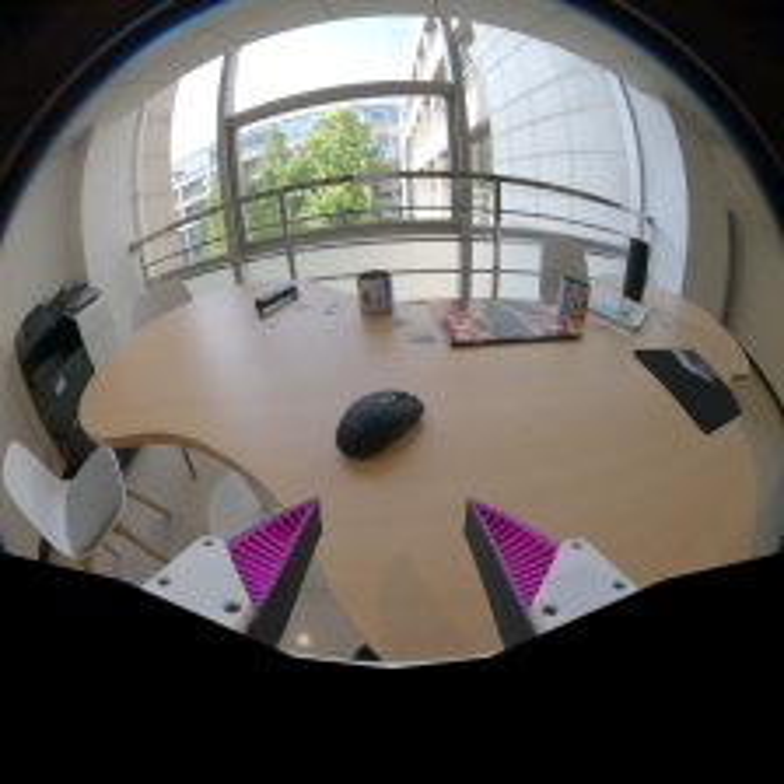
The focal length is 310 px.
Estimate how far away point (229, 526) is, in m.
1.000
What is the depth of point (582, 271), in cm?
137.2
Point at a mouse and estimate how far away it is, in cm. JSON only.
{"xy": [372, 421], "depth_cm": 31.7}
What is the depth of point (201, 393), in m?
0.434
